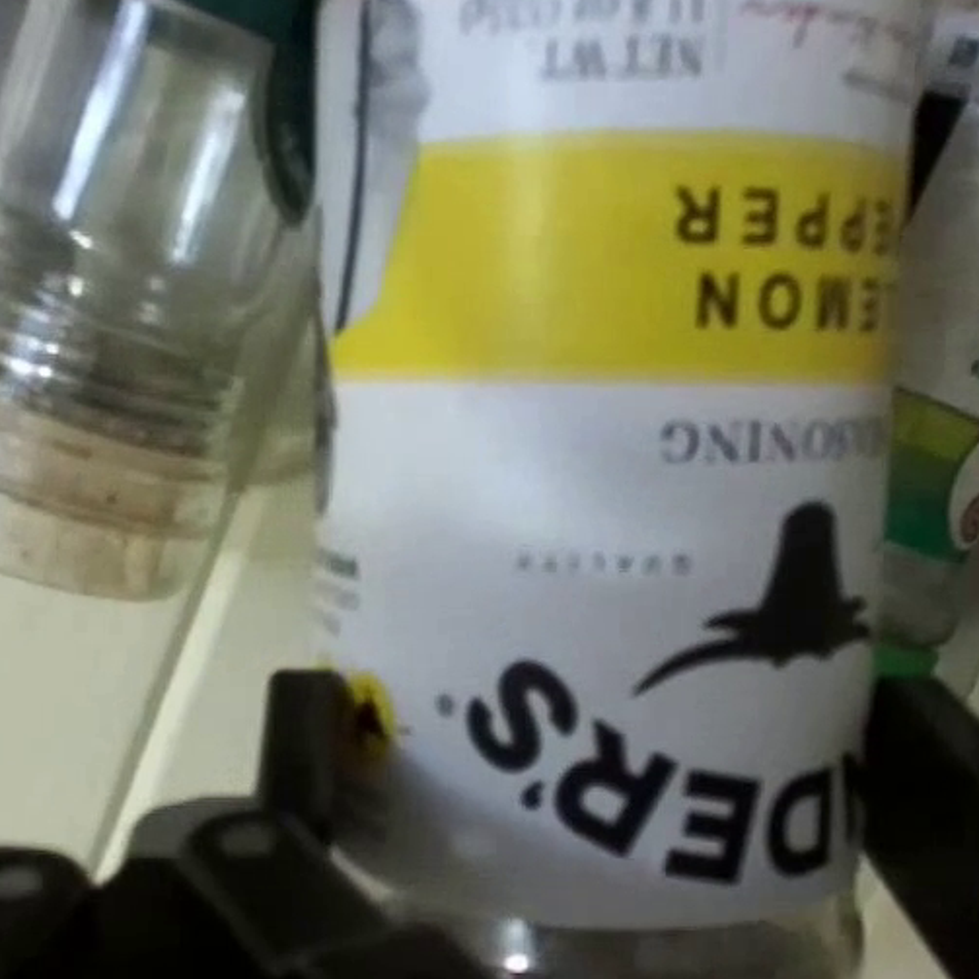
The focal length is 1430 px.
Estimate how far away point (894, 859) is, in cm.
15.5
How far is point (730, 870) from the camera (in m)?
0.139
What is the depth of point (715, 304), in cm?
13.2
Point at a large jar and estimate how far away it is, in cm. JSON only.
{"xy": [621, 61], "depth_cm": 13.0}
